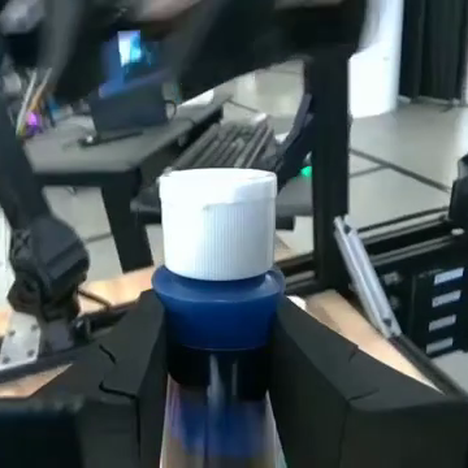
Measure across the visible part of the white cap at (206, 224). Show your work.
True size ≈ 2.5 cm
Edge pixels: (163, 224), (274, 224)
Apparent size = 274 - 163 = 111 px
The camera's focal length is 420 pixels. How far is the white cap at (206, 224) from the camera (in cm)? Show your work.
Distance from the camera = focal length × true size / apparent size = 420 × 2.5 / 111 = 9.5 cm
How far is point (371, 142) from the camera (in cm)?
328.3
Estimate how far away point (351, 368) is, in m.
0.067
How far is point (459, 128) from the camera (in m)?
3.257
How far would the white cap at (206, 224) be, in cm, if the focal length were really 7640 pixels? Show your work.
Distance from the camera = focal length × true size / apparent size = 7640 × 2.5 / 111 = 172.1 cm
